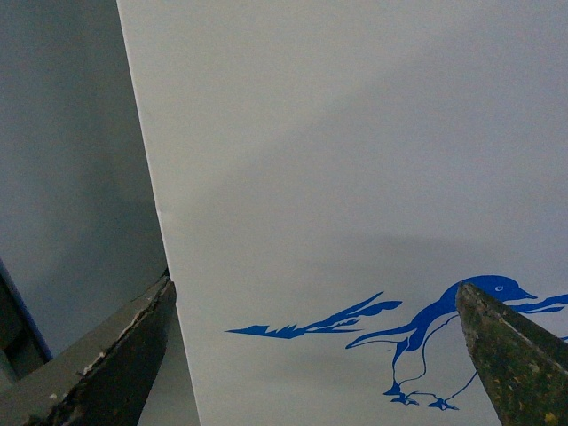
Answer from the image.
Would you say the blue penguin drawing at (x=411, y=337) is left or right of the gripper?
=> Pretty sure it's right.
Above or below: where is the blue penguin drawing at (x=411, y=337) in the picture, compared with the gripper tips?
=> The blue penguin drawing at (x=411, y=337) appears below the gripper tips in the picture.
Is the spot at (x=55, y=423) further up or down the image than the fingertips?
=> The spot at (x=55, y=423) is further down in the image.
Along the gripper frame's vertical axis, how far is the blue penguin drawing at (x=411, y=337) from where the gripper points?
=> It's 0.108 metres down.
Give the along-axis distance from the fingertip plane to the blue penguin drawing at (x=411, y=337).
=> Approx. 0.078 metres.
